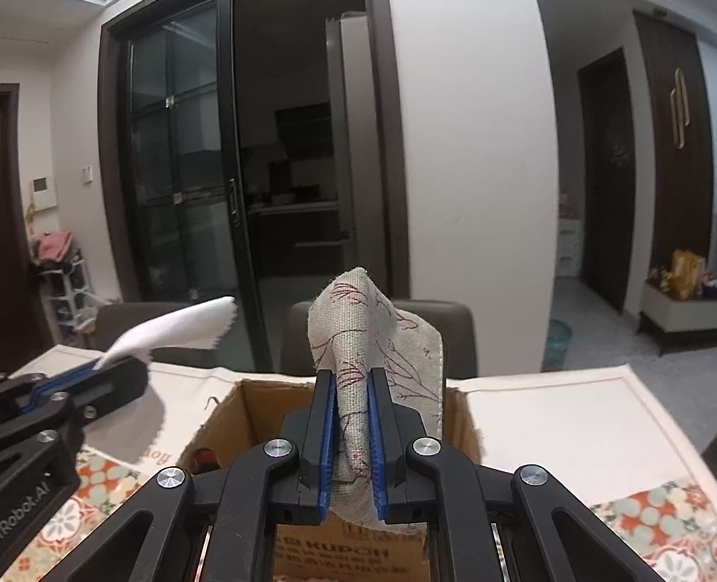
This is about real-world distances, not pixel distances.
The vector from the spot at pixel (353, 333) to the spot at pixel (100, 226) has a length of 202.9 cm.
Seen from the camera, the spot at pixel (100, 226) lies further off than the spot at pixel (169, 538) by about 148.2 cm.
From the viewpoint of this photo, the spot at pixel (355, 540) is 20.7 cm away.
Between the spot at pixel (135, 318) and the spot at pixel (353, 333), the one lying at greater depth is the spot at pixel (135, 318).
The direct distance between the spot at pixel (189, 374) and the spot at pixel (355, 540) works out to 54.4 cm.
